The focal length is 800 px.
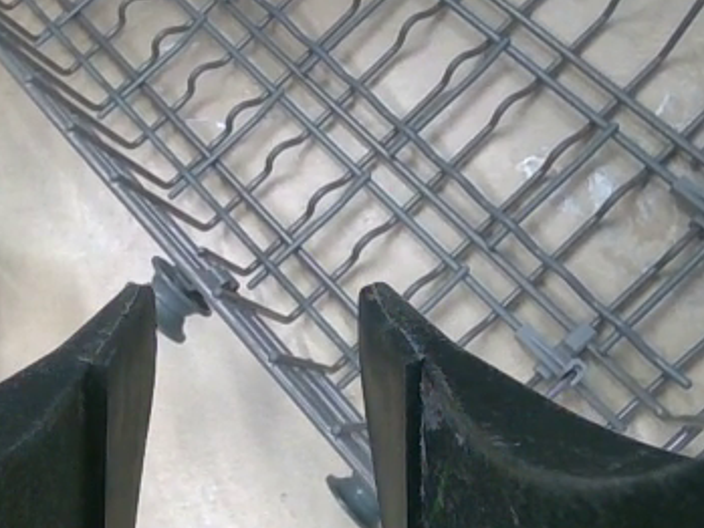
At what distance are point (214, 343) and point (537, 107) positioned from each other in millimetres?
177

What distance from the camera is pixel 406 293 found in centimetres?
34.0

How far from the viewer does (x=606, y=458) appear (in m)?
0.073

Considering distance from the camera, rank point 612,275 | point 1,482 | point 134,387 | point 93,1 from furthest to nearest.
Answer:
point 93,1 → point 612,275 → point 134,387 → point 1,482

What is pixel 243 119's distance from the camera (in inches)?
14.73

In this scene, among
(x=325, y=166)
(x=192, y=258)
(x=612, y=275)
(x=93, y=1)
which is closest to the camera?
(x=192, y=258)

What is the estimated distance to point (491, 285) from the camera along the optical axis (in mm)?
339

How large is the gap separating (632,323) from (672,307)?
0.058ft

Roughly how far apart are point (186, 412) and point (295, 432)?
0.170 ft

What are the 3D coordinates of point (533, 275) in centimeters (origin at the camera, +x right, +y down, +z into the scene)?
(7.3, 0.4, 33.4)

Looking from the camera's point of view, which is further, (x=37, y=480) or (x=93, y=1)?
(x=93, y=1)

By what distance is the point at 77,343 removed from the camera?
110 mm

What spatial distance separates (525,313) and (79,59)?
249 mm

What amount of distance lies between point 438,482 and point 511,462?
0.016m

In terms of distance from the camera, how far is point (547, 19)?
354 mm

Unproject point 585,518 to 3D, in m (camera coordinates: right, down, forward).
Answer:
(0.014, 0.015, 0.051)

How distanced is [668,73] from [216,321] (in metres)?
0.222

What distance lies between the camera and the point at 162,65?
0.381 m

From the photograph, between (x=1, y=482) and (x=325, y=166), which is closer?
(x=1, y=482)

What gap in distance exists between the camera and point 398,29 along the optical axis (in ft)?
1.202

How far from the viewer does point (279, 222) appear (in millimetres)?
361

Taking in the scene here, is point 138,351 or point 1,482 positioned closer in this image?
point 1,482

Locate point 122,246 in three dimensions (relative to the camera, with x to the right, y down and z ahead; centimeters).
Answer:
(-11.3, -0.8, 38.0)
